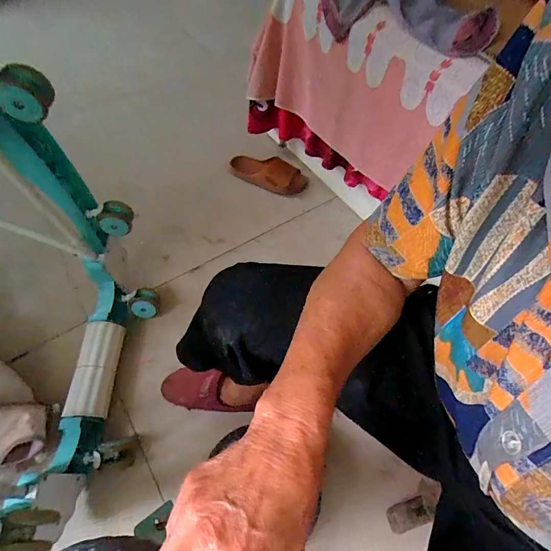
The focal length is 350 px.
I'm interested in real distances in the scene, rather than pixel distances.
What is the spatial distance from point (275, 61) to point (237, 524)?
1.147m

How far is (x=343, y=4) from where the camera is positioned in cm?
70.8

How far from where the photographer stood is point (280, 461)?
0.215 m

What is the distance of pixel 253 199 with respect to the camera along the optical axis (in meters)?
0.990

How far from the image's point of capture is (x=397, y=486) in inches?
25.04

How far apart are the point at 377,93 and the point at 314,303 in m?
0.564

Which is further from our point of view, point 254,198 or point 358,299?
point 254,198

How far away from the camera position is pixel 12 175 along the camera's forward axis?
1.696 feet

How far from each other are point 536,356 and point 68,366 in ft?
2.961

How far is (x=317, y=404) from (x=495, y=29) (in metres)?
0.681

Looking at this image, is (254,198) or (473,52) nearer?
(473,52)

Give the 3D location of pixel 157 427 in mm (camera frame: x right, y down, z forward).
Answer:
(-229, 294, 669)

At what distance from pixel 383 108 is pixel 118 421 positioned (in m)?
0.801

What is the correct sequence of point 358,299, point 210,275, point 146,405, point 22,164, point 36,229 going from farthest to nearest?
point 210,275
point 146,405
point 36,229
point 22,164
point 358,299

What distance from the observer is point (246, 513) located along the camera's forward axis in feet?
0.642

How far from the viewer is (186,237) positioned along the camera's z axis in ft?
2.806

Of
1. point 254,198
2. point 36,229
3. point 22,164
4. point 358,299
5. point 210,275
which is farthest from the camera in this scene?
point 254,198

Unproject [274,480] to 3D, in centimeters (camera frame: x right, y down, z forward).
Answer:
(0.0, 12.3, 20.8)

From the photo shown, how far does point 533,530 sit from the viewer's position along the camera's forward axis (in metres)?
0.272

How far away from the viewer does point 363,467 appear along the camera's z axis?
2.128 ft

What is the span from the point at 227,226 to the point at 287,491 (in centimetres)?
78.1

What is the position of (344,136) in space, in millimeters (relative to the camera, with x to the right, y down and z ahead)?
(163, -330, 821)

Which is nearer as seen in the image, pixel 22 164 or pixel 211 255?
pixel 22 164
